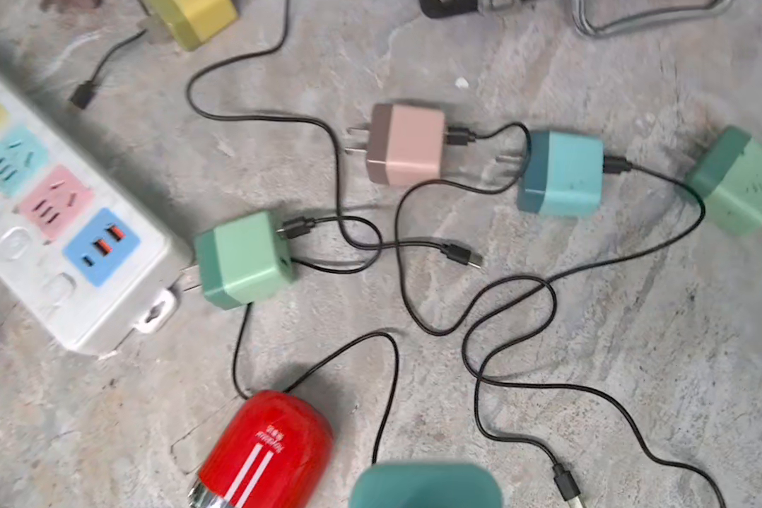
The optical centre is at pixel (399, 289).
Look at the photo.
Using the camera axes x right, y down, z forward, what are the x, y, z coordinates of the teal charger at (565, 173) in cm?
(8.4, -5.9, 27.3)

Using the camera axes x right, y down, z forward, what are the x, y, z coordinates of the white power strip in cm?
(-18.9, -1.5, 26.9)

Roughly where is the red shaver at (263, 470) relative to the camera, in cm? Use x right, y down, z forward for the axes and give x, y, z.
(-7.6, 8.5, 23.3)

